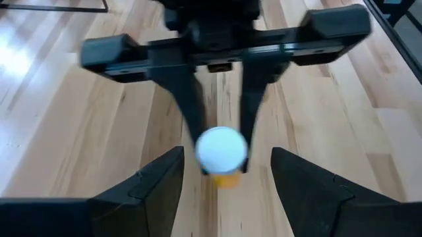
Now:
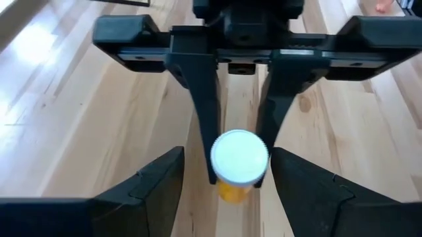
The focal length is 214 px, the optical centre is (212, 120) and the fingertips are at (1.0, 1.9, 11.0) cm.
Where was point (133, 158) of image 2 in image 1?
[91, 163]
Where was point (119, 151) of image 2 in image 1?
[75, 158]
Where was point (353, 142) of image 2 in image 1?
[310, 127]
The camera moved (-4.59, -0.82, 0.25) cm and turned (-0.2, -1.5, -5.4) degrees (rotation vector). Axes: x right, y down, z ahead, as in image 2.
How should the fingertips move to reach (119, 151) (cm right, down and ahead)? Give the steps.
Match in image 1: (75, 158)
Lens distortion: small
With the camera's turn undone = (75, 158) rotated by (0.2, 1.5, 5.4) degrees = (80, 144)
Shift in x = 80 − 119 = -39 px
Pixels from centre = 80 − 212 = -132 px
Depth = (focal length × move right − pixels from centre × move ahead) ÷ shift = (214 × (-4.59) − (-132) × 0.25) ÷ (-39) = (-982.26 − (-33)) ÷ (-39) = -949.26 ÷ (-39) = 24.3 cm
Right of the camera ≈ -10.7 cm
Down from the camera ≈ 3.6 cm
From the fingertips = (right, down, depth) − fingertips = (-10.7, 3.6, 24.3) − (1.0, 1.9, 11.0) = (-11.7, 1.7, 13.3) cm
Is that point where the fingertips would close? no
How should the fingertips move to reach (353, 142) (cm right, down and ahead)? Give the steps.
Match in image 1: (310, 127)
Lens distortion: small
With the camera's turn undone = (310, 127) rotated by (0.2, 1.5, 5.4) degrees = (316, 136)
Shift in x = 316 − 353 = -37 px
Pixels from centre = 316 − 212 = 104 px
Depth = (focal length × move right − pixels from centre × move ahead) ÷ shift = (214 × (-4.59) − 104 × 0.25) ÷ (-37) = (-982.26 − 26) ÷ (-37) = -1008.26 ÷ (-37) = 27.3 cm
Right of the camera = (x − centre x) × depth ÷ focal length = (353 − 212) × 27.3 ÷ 214 = 18.0 cm
Down from the camera = (y − centre y) × depth ÷ focal length = (142 − 120) × 27.3 ÷ 214 = 2.8 cm
From the fingertips = (right, down, depth) − fingertips = (18.0, 2.8, 27.3) − (1.0, 1.9, 11.0) = (17.0, 0.9, 16.3) cm
Is that point where the fingertips would close? no
